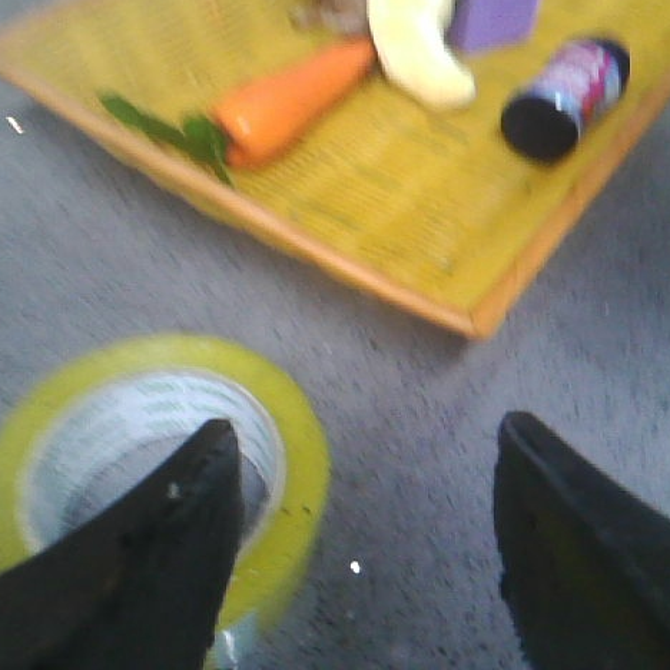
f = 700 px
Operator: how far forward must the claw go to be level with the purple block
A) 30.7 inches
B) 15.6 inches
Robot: B
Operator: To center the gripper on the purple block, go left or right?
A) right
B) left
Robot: A
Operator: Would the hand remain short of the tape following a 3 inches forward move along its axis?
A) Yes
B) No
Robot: A
